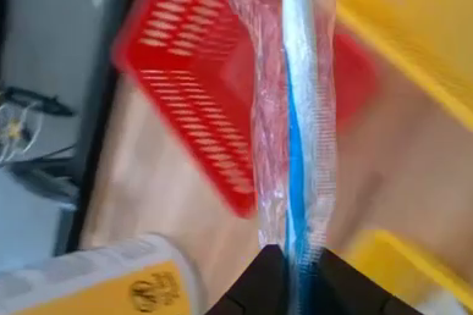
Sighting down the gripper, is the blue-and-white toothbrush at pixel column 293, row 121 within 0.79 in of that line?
No.
